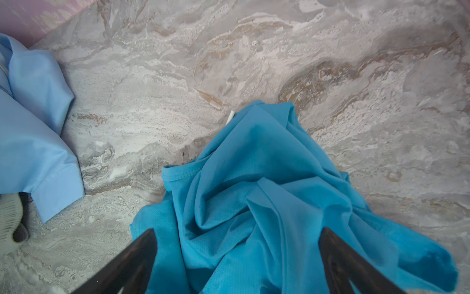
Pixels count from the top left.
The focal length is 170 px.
### Where does the cloth near (40,169) sit laterally compared with the fingertips?
Left by 32.9 centimetres

### please estimate depth for the cloth near (40,169)
Approximately 27.9 centimetres

